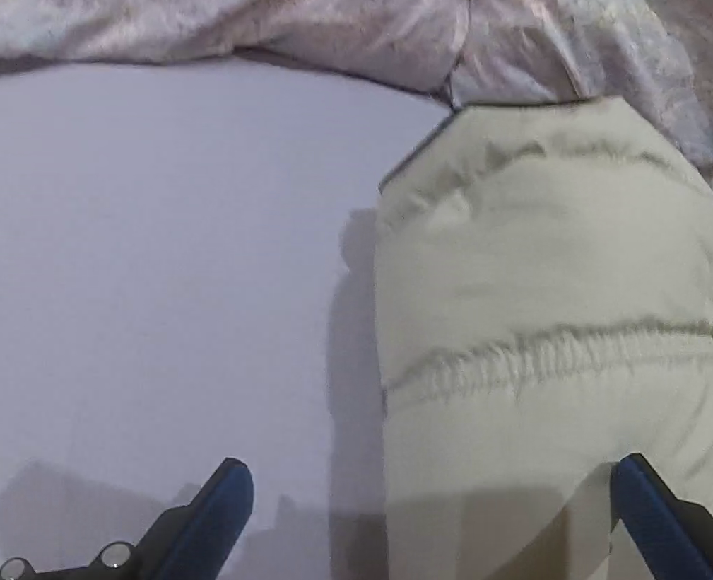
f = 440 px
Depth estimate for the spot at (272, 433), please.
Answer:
14.5cm
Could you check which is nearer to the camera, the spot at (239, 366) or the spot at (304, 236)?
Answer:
the spot at (239, 366)
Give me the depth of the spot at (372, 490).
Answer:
14.5cm
